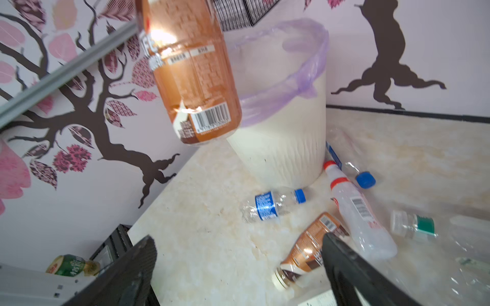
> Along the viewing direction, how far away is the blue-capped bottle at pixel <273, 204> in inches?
Seen from the camera, the blue-capped bottle at pixel <273, 204> lies at a depth of 15.5 inches.
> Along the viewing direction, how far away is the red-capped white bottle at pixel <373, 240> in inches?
Seen from the camera, the red-capped white bottle at pixel <373, 240> lies at a depth of 11.1 inches.
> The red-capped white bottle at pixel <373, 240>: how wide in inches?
The span of the red-capped white bottle at pixel <373, 240> from edge to edge is 2.1 inches.
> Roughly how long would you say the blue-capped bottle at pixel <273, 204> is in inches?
Tip to tip, the blue-capped bottle at pixel <273, 204> measures about 6.0 inches.
